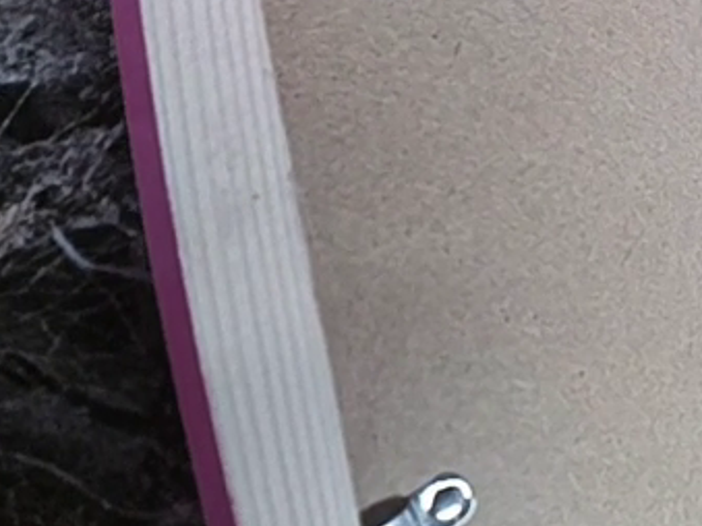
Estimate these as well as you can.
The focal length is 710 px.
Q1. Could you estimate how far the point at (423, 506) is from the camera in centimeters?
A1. The depth at the point at (423, 506) is 9.6 centimetres.

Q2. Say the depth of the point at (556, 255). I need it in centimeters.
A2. The point at (556, 255) appears at a camera distance of 10.9 centimetres.

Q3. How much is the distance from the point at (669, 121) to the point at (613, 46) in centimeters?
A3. The real-world distance between the point at (669, 121) and the point at (613, 46) is approximately 1.8 centimetres.

